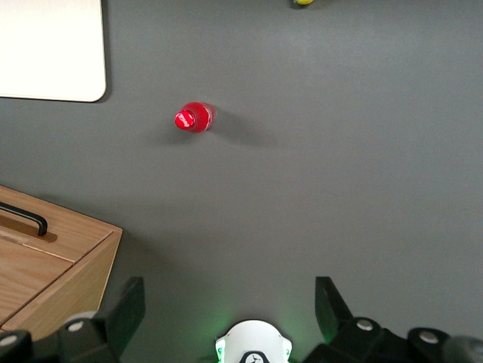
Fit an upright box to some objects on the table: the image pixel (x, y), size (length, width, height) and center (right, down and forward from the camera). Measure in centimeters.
red soda bottle: [196, 117], [4.6, 4.3, 15.6], [-7.4, -11.3, 50.7] cm

